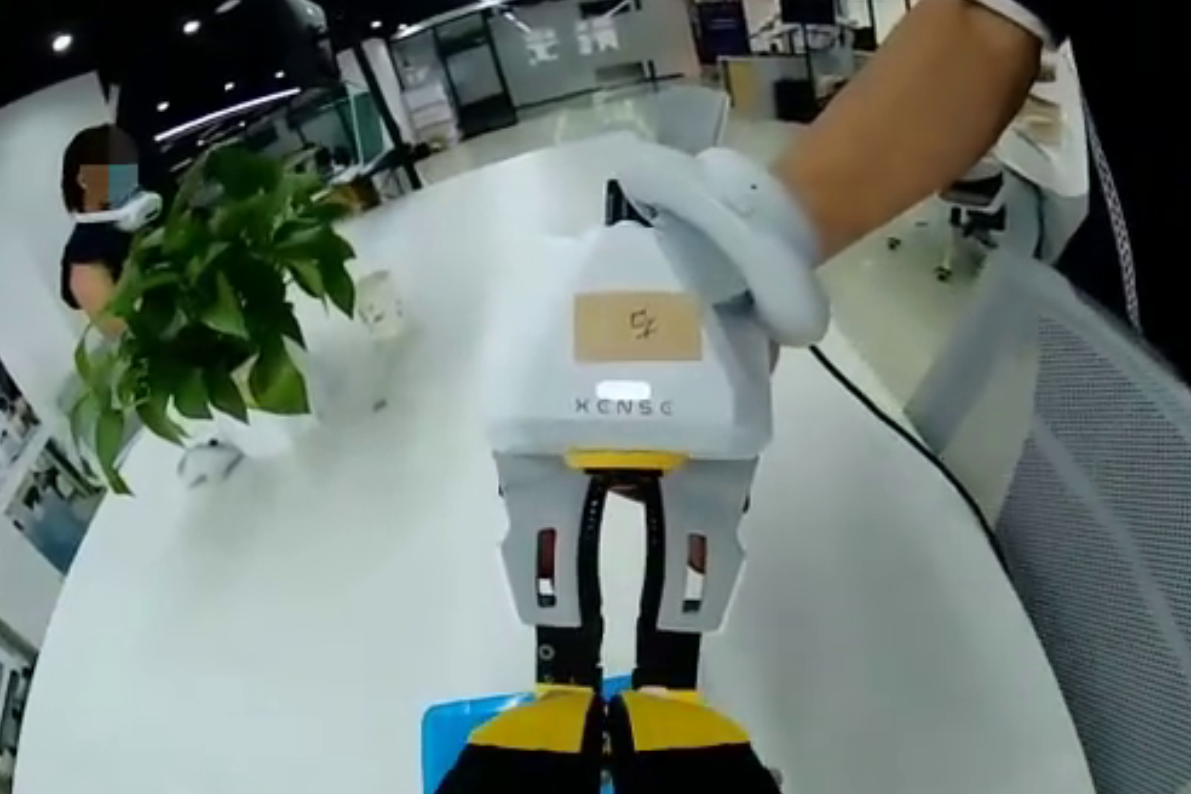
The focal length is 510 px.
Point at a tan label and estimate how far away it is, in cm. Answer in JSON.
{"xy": [623, 325], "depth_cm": 9.9}
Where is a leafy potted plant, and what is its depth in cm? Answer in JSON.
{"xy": [202, 296], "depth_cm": 31.4}
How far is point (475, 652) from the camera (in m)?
0.307
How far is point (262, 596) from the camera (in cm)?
37.5
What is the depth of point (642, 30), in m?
3.945
